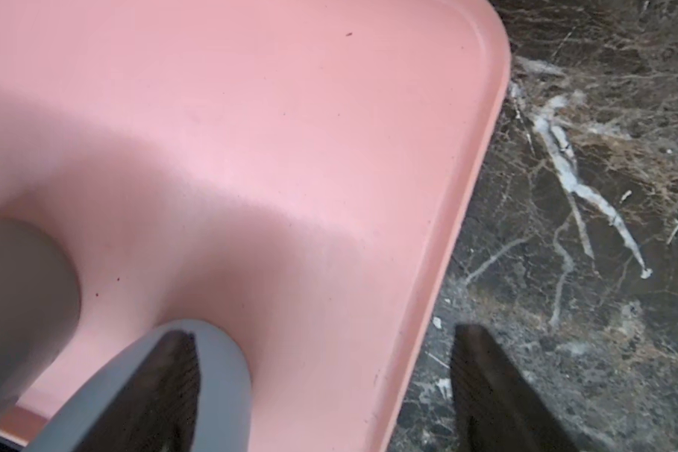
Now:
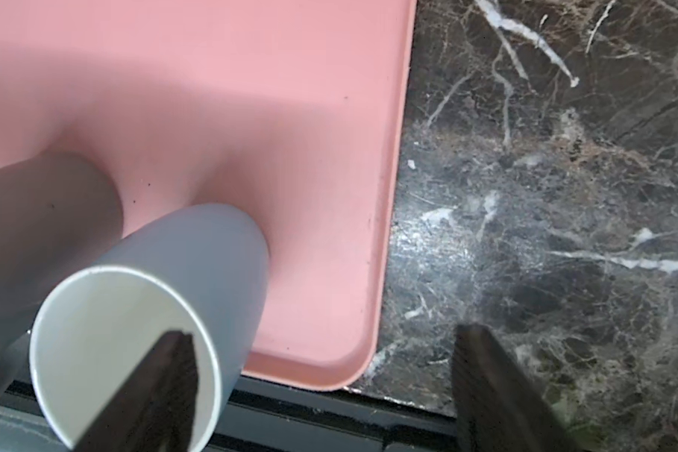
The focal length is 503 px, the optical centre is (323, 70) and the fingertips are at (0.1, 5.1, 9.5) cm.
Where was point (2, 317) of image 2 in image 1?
out of view
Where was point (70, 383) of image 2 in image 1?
out of view
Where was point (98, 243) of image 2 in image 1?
[48, 345]
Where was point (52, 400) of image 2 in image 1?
out of view
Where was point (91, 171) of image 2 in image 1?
[52, 254]
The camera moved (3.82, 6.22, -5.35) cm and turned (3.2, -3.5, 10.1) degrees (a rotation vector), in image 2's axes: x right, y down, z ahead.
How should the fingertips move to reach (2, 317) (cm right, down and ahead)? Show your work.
In image 1: out of view, so can't triangulate
Depth ≈ 21.9 cm
Right of the camera ≈ -14.0 cm
Down from the camera ≈ 10.1 cm
From the fingertips = (right, down, depth) − fingertips = (-14.0, 10.1, 21.9) − (0.1, 5.1, 9.5) = (-14.1, 5.0, 12.4) cm
Between the fingers? no
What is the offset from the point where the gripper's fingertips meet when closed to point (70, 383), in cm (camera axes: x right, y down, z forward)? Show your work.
In image 1: out of view, so can't triangulate
Depth ≈ 21.5 cm
Right of the camera ≈ -10.9 cm
Down from the camera ≈ 12.5 cm
From the fingertips = (right, down, depth) − fingertips = (-10.9, 12.5, 21.5) − (0.1, 5.1, 9.5) = (-11.0, 7.4, 12.0) cm
Between the fingers? no
